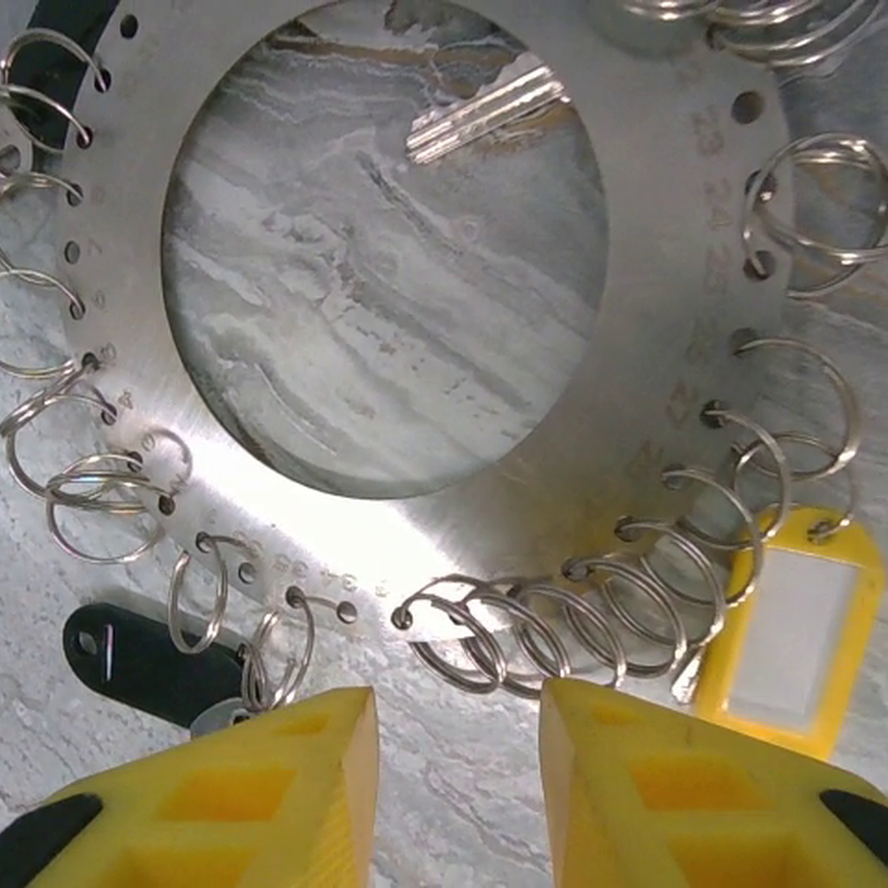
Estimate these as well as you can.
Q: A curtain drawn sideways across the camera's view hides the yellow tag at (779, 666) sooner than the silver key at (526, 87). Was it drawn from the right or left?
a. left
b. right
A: b. right
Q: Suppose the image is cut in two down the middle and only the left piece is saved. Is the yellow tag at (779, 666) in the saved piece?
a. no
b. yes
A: a. no
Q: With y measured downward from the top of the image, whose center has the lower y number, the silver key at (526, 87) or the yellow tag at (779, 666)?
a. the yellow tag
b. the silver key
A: b. the silver key
